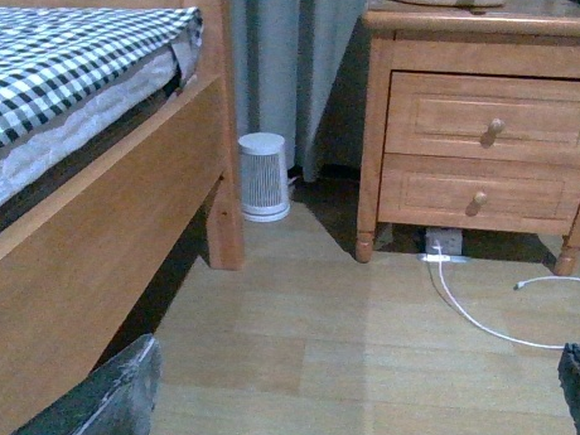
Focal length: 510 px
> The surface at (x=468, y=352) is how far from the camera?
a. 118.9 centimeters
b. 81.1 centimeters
b. 81.1 centimeters
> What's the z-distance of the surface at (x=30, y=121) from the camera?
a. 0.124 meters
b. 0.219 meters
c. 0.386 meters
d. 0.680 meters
c. 0.386 meters
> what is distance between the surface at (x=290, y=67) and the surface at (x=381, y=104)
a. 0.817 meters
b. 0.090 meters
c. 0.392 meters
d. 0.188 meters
c. 0.392 meters
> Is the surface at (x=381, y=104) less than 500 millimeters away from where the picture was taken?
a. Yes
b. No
b. No
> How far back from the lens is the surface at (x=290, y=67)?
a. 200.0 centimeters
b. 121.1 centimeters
b. 121.1 centimeters
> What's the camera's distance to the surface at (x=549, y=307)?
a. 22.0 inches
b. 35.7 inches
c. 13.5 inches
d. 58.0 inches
b. 35.7 inches
